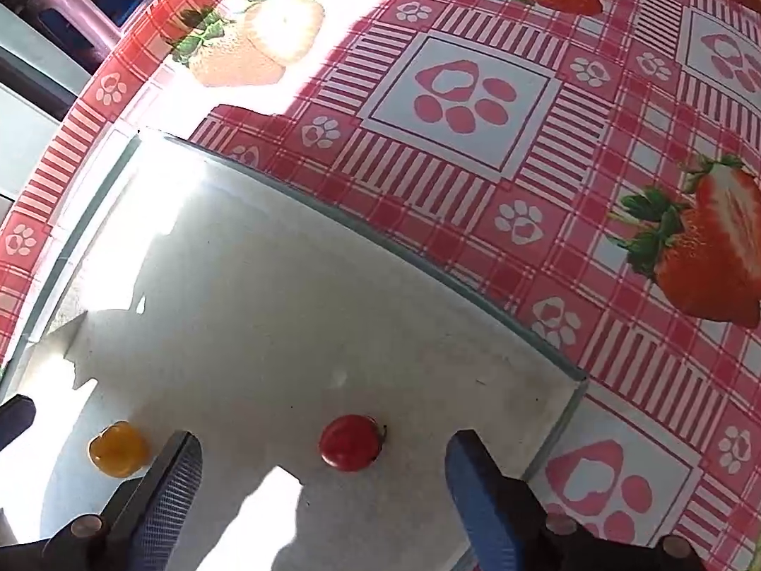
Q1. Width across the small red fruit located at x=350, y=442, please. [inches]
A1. about 0.8 inches

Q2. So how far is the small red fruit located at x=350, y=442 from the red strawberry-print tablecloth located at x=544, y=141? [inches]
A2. about 5.6 inches

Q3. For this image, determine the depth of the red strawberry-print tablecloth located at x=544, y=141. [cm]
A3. about 15.0 centimeters

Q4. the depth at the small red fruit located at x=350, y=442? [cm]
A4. about 13.8 centimeters

